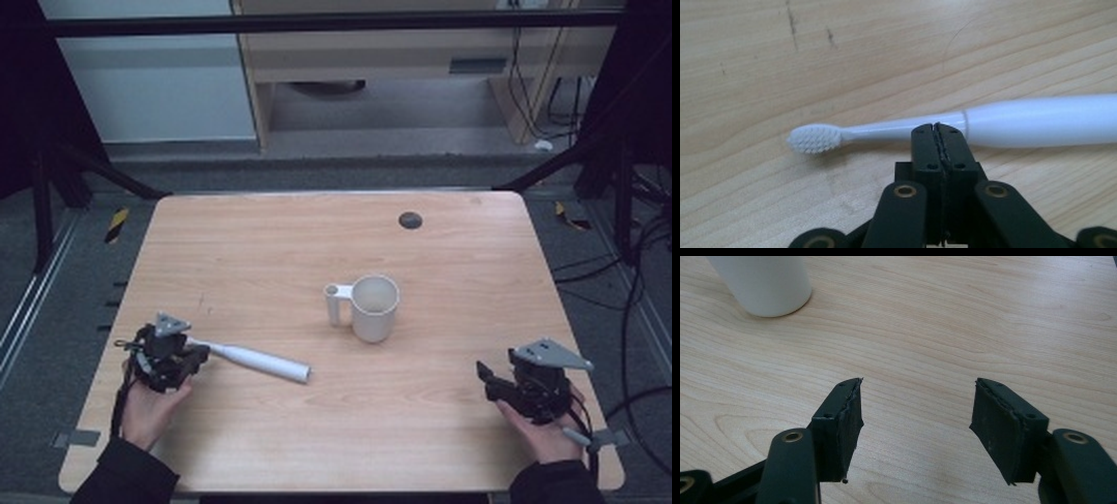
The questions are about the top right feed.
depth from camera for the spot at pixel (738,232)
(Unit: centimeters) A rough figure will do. 12 centimeters.
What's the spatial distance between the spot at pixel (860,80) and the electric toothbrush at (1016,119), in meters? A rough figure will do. 0.09 meters.
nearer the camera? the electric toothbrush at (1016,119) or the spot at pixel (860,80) The electric toothbrush at (1016,119).
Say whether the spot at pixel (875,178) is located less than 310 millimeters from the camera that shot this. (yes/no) Yes.
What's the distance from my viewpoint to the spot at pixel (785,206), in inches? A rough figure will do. 5 inches.
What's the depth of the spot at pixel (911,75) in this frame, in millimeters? 160 millimeters.
